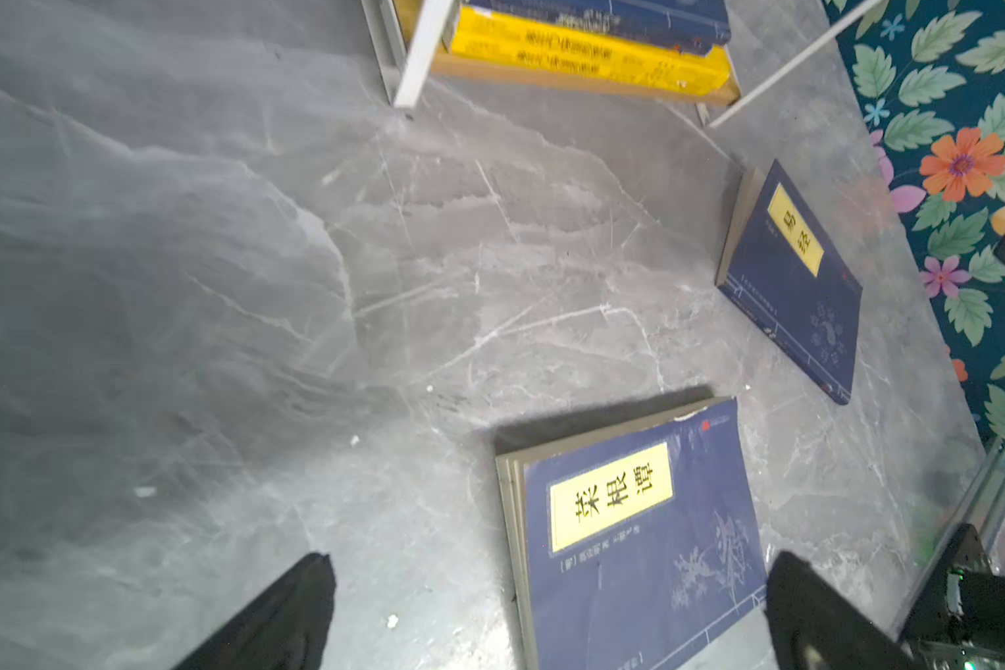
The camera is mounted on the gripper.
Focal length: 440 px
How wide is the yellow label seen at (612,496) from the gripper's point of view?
~3.3 cm
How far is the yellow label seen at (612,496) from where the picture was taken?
~24.4 cm
